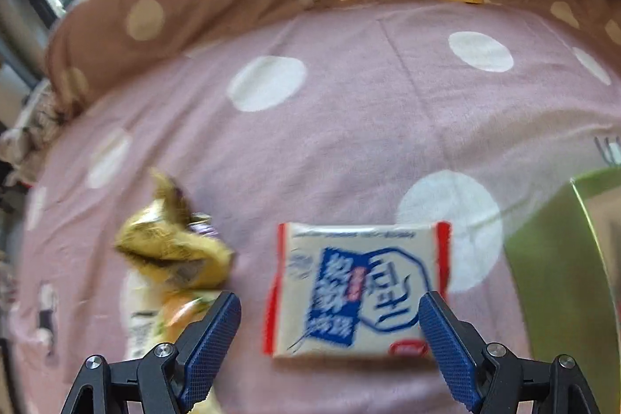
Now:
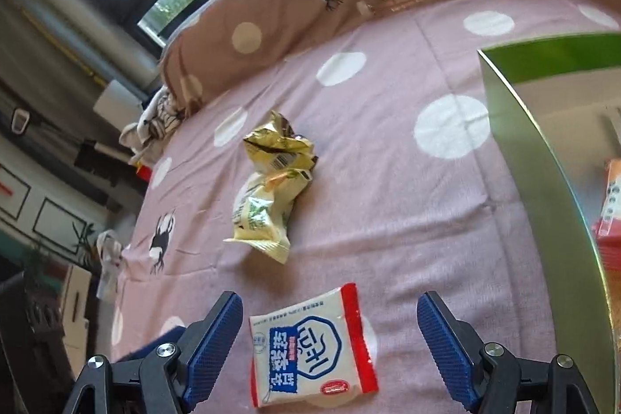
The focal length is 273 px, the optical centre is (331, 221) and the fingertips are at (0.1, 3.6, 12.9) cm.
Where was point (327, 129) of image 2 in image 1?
[248, 200]
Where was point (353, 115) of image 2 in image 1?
[291, 181]
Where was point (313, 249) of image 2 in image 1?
out of view
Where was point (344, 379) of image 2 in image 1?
out of view
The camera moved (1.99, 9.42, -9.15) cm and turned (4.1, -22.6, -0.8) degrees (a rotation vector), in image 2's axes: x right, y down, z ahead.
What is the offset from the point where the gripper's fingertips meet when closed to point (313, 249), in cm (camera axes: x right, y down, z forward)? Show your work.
Same point in image 1: out of view, so can't triangulate
Depth by eye ≈ 21.2 cm
Right of the camera = (x - centre x) * depth / focal length = (313 - 331) * 21.2 / 273 = -1.4 cm
Down from the camera = (y - centre y) * depth / focal length = (249 - 221) * 21.2 / 273 = 2.2 cm
From the fingertips = (right, down, depth) - fingertips = (-1.4, 2.2, 21.2) - (0.1, 3.6, 12.9) = (-1.5, -1.4, 8.3) cm
Would closing now pinch that exact spot? no
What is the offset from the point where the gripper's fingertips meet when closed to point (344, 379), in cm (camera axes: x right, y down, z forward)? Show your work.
Same point in image 1: out of view, so can't triangulate
Depth by eye ≈ 15.1 cm
Right of the camera ≈ 0.8 cm
Down from the camera ≈ 9.9 cm
From the fingertips = (right, down, depth) - fingertips = (0.8, 9.9, 15.1) - (0.1, 3.6, 12.9) = (0.7, 6.3, 2.2) cm
Would closing now pinch that exact spot? no
